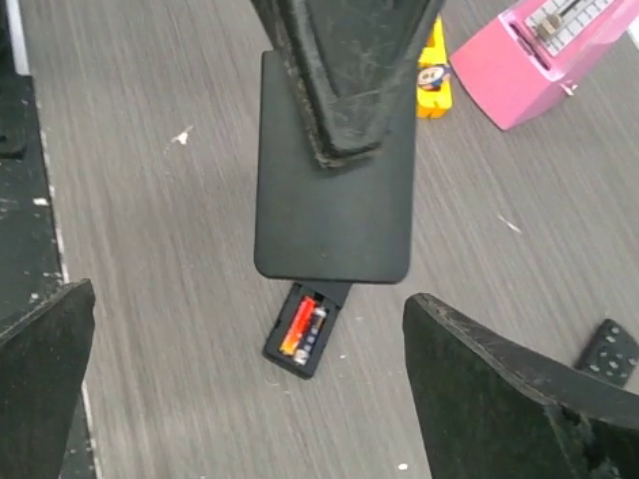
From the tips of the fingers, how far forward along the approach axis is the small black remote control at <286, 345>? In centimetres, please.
about 10.9cm

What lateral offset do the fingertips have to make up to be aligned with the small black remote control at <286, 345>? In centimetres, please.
right 2.2cm

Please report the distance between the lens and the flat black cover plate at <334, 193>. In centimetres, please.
about 13.9cm

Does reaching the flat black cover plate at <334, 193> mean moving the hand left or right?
right

